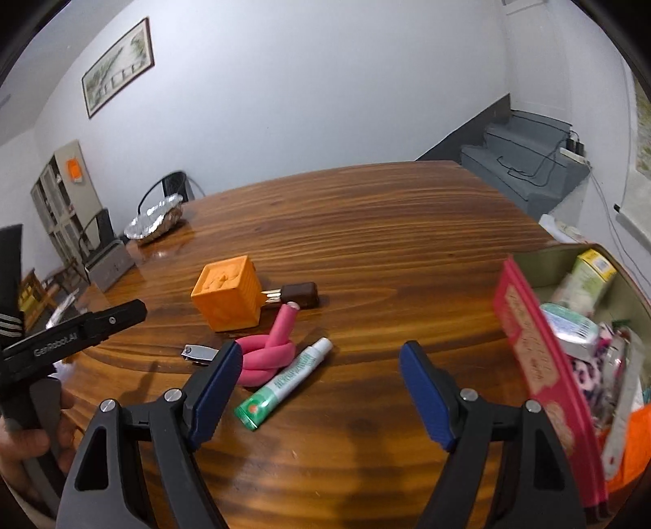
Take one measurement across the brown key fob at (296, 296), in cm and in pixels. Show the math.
Real size ≈ 5.5 cm
Edge pixels: (265, 300), (318, 294)
Size in pixels = sqrt((318 - 265)^2 + (300 - 294)^2) = 53 px
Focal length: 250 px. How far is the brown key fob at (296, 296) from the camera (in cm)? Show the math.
Depth = focal length * real size / size in pixels = 250 * 5.5 / 53 = 25.9 cm
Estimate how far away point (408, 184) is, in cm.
47.5
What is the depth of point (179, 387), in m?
0.20
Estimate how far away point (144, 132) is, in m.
1.58
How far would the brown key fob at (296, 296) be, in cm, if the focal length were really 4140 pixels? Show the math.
Depth = focal length * real size / size in pixels = 4140 * 5.5 / 53 = 429.6 cm
